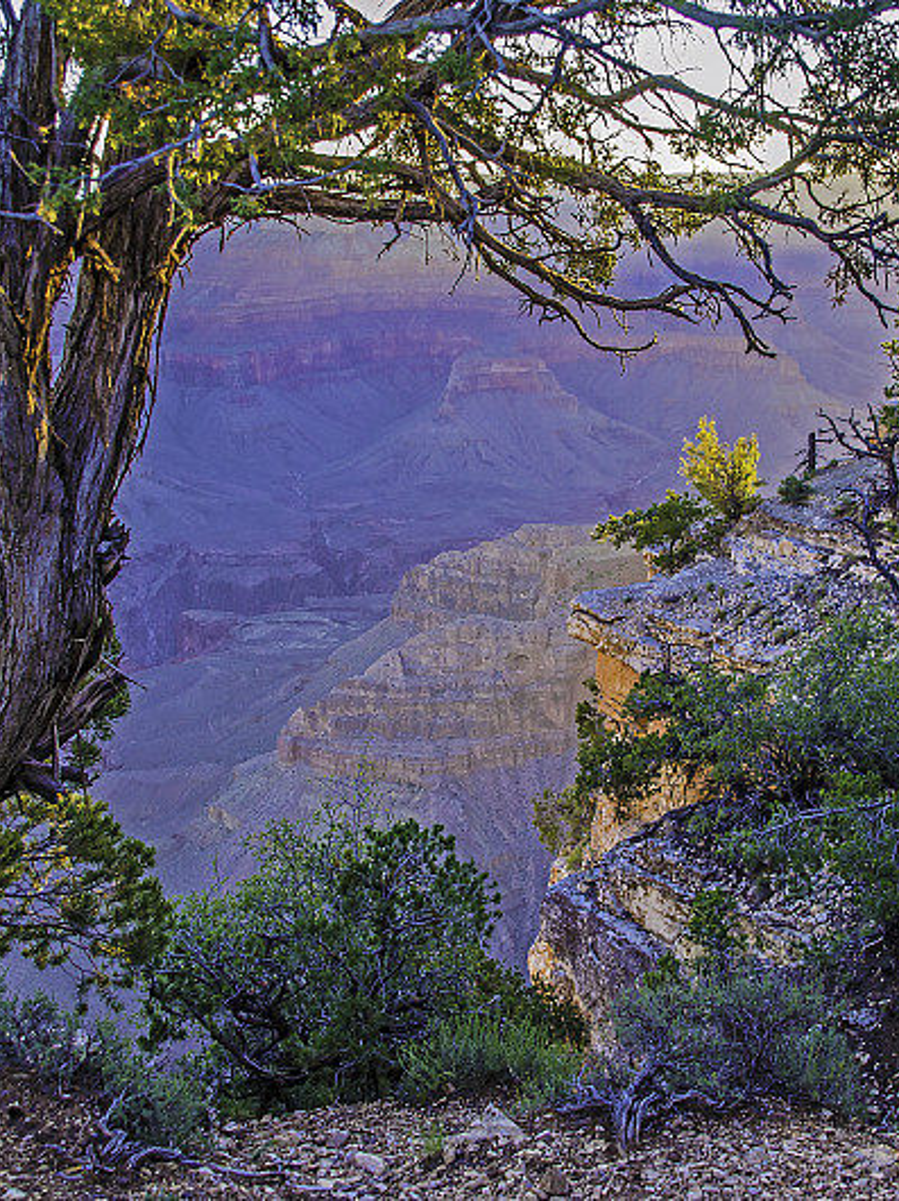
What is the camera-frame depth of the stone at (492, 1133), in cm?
457.8
